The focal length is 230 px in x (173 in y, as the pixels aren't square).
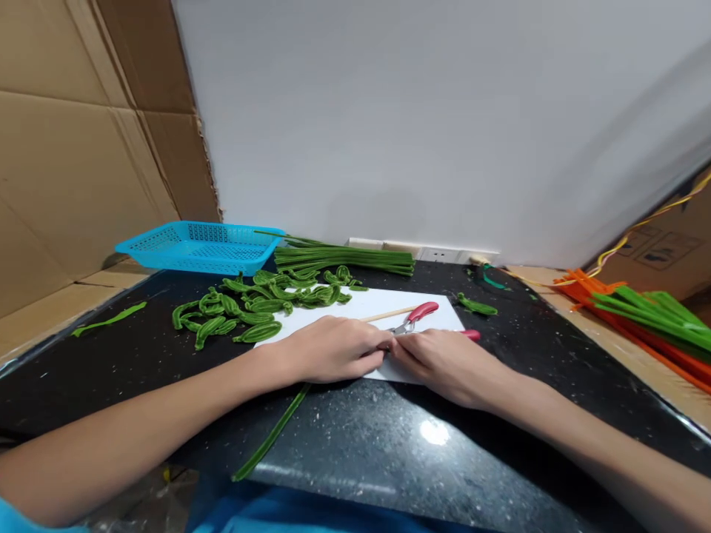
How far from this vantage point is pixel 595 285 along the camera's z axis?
47.1cm

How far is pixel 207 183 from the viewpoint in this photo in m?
0.461

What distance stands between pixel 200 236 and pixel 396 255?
48.2 centimetres

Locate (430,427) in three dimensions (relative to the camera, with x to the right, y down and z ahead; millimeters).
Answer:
(72, 209, 238)

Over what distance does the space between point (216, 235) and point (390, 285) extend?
0.444m

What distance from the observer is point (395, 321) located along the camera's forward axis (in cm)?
36.6

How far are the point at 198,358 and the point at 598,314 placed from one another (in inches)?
24.46

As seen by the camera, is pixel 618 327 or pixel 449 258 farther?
pixel 449 258

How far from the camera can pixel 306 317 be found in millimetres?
360

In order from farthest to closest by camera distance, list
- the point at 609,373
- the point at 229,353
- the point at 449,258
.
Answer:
1. the point at 449,258
2. the point at 609,373
3. the point at 229,353

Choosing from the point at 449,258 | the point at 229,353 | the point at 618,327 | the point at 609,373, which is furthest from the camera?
the point at 449,258

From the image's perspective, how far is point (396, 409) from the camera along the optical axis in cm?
24.7

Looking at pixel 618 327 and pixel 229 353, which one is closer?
pixel 229 353

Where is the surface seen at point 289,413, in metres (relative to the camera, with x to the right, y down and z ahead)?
(-0.066, 0.194, 0.222)

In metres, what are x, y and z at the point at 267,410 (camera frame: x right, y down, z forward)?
(-0.088, 0.190, 0.220)

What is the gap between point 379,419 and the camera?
0.772 ft

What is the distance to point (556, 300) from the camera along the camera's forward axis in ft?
1.596

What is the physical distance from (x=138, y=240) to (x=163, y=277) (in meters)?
0.125

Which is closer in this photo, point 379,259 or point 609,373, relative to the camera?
point 609,373

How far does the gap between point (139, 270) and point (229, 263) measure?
0.174 meters

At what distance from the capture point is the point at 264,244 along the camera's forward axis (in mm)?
532

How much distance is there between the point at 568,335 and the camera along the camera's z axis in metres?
0.402

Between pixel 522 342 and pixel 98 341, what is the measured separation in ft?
1.941
